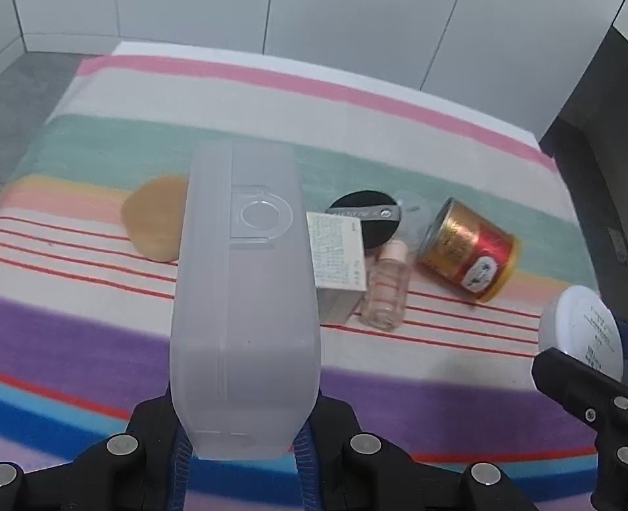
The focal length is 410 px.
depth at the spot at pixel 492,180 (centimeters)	39.3
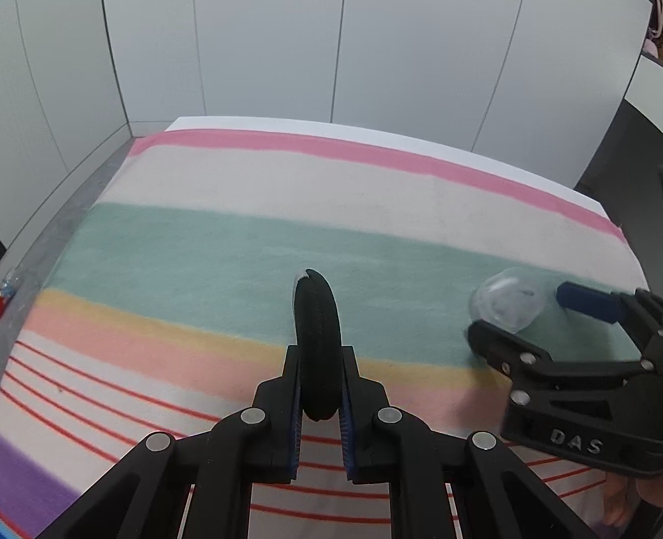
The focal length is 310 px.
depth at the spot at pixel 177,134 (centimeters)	25.9
